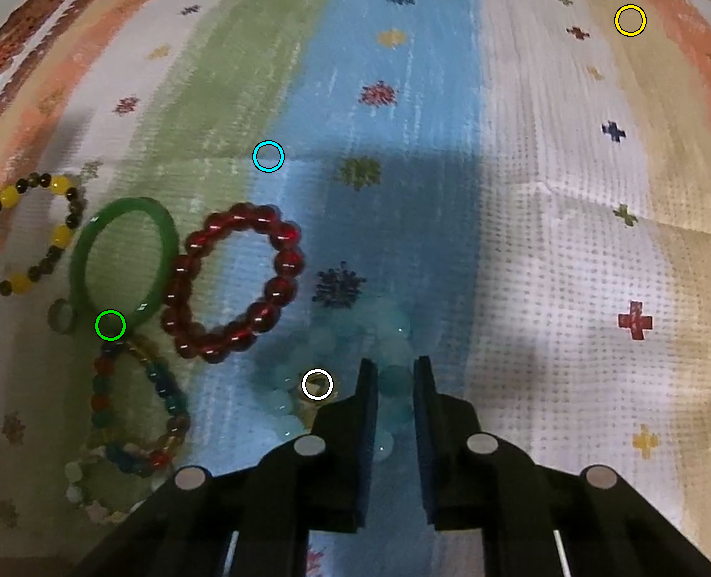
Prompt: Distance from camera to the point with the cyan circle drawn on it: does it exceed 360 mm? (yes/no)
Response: No.

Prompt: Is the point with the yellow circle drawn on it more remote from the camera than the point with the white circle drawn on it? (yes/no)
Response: Yes.

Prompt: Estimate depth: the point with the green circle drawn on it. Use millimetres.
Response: 172

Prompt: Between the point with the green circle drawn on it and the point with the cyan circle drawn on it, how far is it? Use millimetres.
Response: 123

